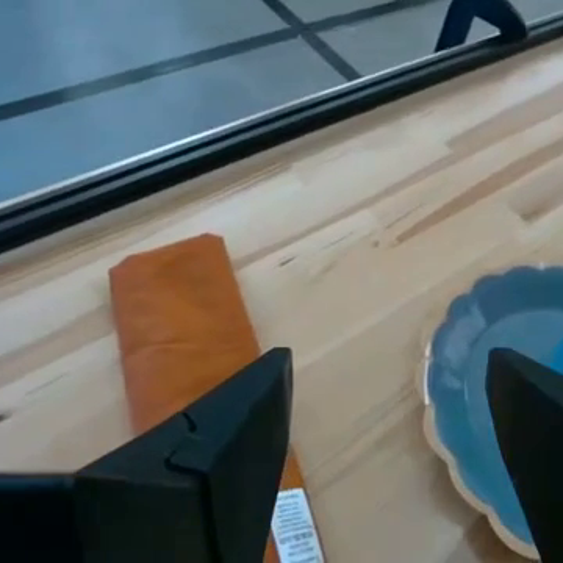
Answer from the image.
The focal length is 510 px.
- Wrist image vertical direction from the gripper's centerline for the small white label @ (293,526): Down.
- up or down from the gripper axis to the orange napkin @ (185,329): Down.
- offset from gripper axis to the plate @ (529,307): Right 4.7 inches, then down 3.5 inches.
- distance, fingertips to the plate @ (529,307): 11.6 inches.
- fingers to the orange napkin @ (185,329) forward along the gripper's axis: 7.2 inches.
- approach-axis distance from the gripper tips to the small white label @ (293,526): 4.0 inches.
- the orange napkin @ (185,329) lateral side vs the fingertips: Left.
